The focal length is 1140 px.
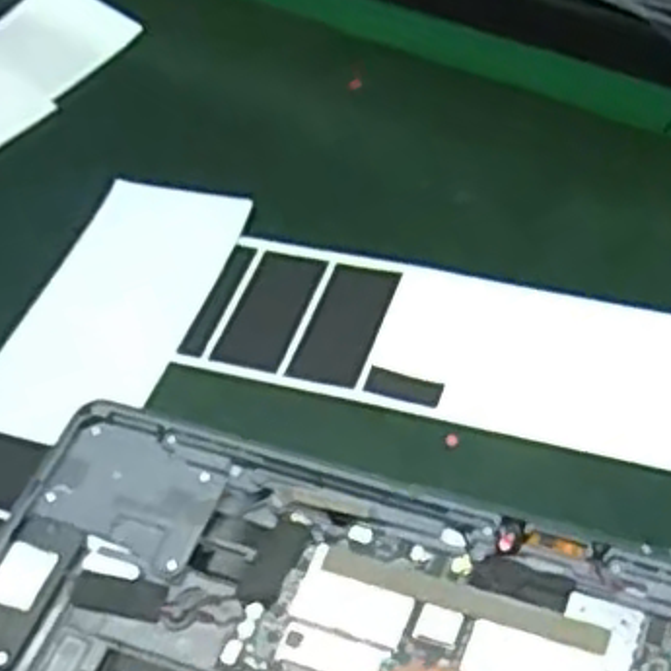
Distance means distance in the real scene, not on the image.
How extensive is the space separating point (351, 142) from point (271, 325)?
8.5cm

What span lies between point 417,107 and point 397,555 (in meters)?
0.20

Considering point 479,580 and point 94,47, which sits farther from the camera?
point 94,47

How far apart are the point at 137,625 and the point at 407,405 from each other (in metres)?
0.11

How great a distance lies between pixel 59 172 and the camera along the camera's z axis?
0.44 m

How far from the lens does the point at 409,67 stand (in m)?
0.45

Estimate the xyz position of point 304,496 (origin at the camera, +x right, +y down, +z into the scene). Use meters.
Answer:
(-0.008, 0.043, 0.304)

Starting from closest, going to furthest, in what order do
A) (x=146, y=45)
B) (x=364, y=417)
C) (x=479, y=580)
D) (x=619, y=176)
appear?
(x=479, y=580)
(x=364, y=417)
(x=619, y=176)
(x=146, y=45)

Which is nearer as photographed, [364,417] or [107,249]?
[364,417]

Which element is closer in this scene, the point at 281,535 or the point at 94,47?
the point at 281,535

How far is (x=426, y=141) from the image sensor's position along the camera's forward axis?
0.42 m

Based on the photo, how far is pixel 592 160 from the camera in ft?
1.33

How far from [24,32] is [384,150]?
0.578 feet

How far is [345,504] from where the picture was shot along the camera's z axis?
30.1 cm

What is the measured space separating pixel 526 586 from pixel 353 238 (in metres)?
0.16

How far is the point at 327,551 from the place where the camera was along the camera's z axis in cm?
29.5

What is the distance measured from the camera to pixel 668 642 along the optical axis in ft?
0.87

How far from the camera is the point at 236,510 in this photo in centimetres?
30.6

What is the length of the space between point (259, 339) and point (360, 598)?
0.12 m

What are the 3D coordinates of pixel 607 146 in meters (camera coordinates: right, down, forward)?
(0.100, -0.069, 0.410)

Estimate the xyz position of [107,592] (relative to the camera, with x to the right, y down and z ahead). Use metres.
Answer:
(-0.058, 0.066, 0.299)

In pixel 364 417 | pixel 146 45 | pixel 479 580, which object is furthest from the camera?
pixel 146 45

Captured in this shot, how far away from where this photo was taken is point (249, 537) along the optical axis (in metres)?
0.30
